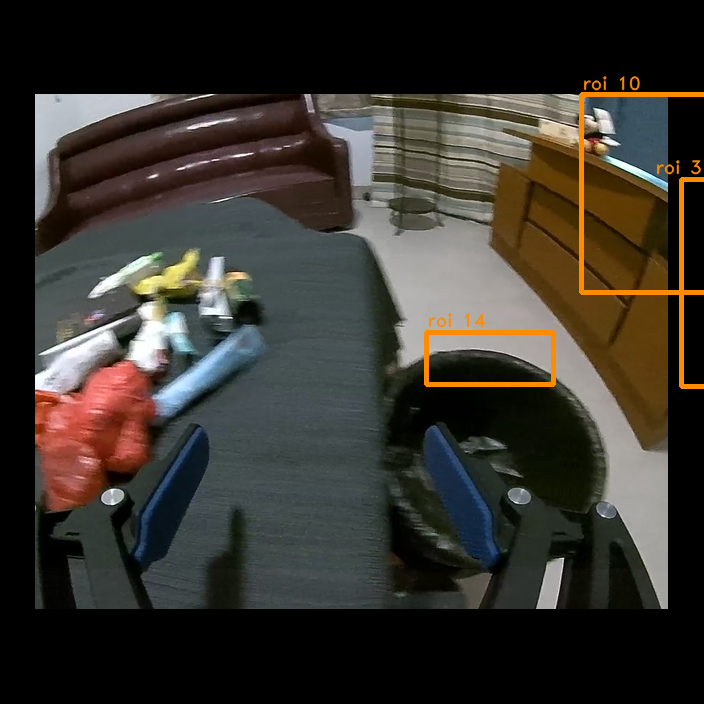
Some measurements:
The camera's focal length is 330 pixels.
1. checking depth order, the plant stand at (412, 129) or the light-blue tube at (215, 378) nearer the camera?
light-blue tube
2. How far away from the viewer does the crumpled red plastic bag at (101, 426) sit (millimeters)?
133
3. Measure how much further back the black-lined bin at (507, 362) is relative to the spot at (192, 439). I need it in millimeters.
253
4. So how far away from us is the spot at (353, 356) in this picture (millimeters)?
210
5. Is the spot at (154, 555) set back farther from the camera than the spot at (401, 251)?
nope
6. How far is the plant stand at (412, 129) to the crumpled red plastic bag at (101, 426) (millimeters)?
2091
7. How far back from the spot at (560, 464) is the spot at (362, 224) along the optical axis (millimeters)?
1578
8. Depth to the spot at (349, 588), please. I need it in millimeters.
112
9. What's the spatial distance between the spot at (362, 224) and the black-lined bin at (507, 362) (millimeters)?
1712
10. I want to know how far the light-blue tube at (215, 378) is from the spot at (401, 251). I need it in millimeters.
1546
